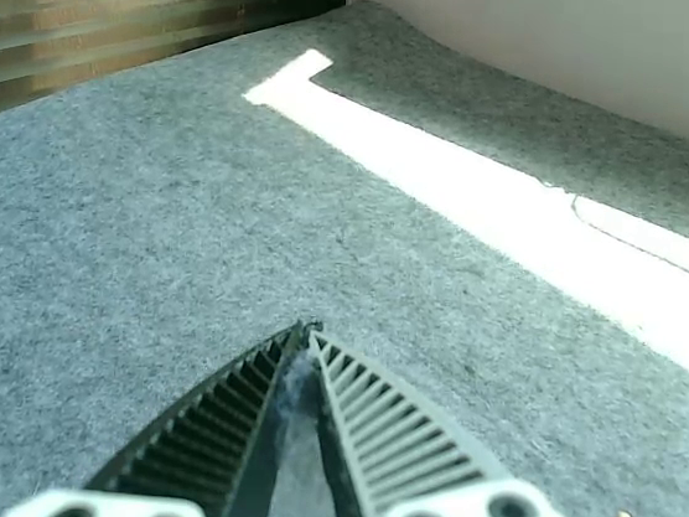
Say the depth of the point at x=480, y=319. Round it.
27 centimetres

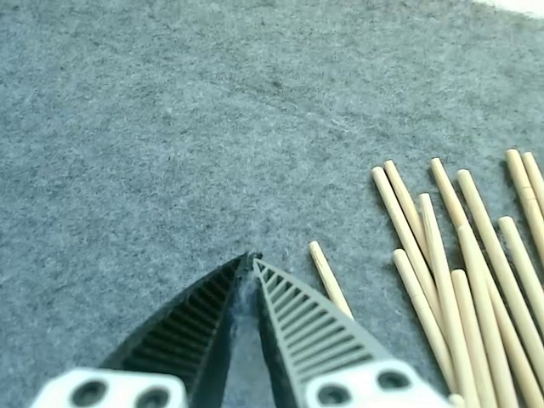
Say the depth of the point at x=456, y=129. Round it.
19 centimetres

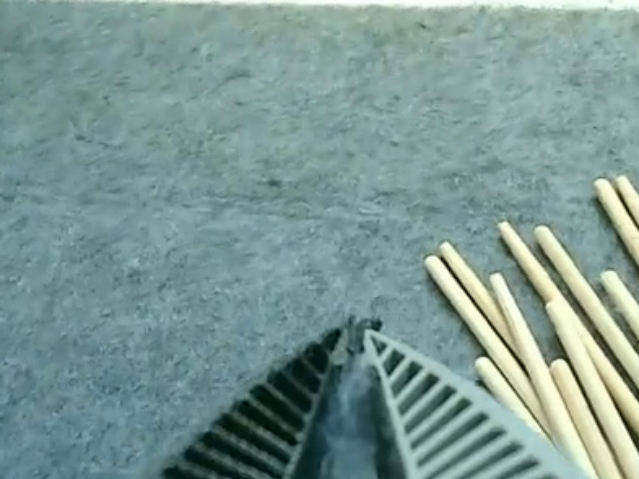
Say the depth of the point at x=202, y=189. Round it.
30 centimetres

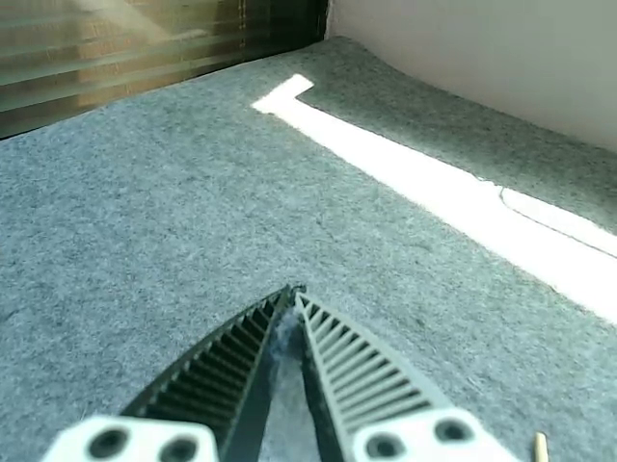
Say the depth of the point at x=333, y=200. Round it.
32 centimetres

